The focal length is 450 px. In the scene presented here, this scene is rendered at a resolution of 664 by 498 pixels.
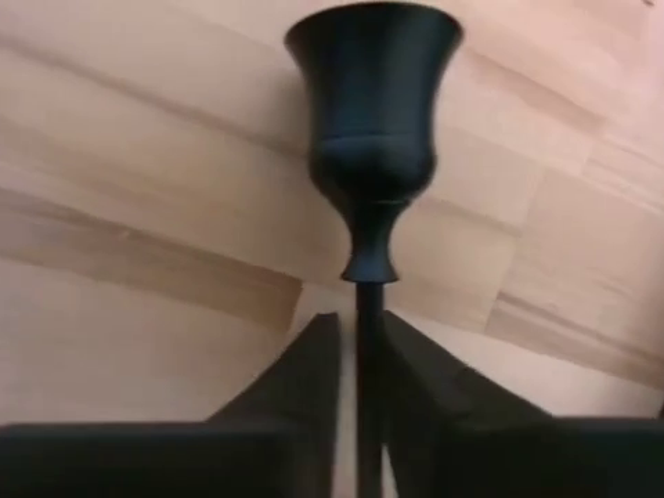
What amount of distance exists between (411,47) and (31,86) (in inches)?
2.70

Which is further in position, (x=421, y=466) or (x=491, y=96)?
(x=491, y=96)

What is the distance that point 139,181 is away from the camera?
0.087 meters

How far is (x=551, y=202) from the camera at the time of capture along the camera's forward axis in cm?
10.9

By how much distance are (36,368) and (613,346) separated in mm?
138

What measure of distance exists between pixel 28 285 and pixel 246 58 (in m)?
0.062

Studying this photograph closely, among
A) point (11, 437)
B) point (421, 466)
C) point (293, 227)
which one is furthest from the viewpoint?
point (293, 227)

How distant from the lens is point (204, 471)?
36 millimetres

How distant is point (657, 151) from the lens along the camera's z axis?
11.3 centimetres

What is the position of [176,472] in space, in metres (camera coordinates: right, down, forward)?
(-0.013, 0.018, 0.036)

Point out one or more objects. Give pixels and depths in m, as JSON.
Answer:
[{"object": "black candle stick holder", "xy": [370, 132], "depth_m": 0.075}]

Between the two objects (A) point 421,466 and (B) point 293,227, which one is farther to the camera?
(B) point 293,227

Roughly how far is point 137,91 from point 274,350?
6.1 cm

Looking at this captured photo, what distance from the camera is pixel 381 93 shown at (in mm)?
74

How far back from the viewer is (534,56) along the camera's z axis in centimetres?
10.1

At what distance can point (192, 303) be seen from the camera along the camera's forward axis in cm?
9.4

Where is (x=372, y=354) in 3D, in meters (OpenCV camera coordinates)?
(0.008, 0.021, 0.090)

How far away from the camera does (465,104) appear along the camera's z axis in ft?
0.327
